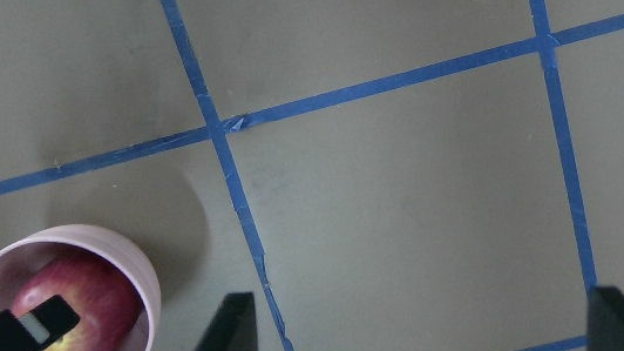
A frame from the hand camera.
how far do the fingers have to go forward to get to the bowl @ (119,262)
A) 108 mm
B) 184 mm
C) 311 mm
B
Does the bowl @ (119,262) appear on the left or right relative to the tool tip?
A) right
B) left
B
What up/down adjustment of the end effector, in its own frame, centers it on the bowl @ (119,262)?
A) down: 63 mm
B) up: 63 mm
A
